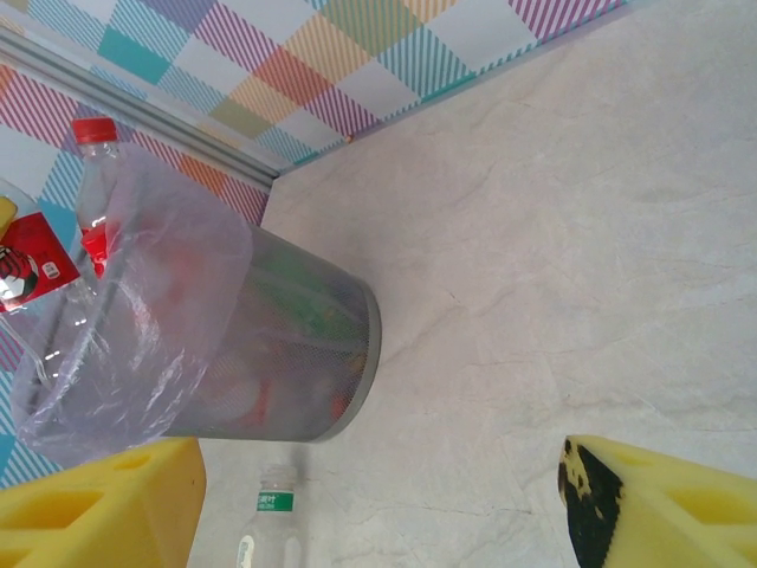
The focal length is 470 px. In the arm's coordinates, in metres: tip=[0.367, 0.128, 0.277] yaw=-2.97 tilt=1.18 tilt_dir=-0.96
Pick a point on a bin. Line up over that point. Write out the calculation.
Bin: pixel (284, 355)
Spot straight below the gripper: (729, 521)
Error right in the picture ~ -0.279 m
Error up in the picture ~ 0.147 m
Picture right, in the arm's axes = (cos(yaw), sin(yaw)) = (cos(-2.97), sin(-2.97)) = (-0.985, -0.171)
Picture up, in the arm's axes = (-sin(yaw), cos(yaw)) = (0.171, -0.985)
Move = error right * picture right + error up * picture up = -0.279 * (-0.985, -0.171) + 0.147 * (0.171, -0.985) = (0.300, -0.097) m
Target = tip + move = (0.367, 0.128) + (0.300, -0.097) = (0.667, 0.031) m
Length of the move = sqrt(0.300**2 + (-0.097)**2) = 0.315 m
Already lined up (within 0.02 m)? 0.315 >= 0.02, so no
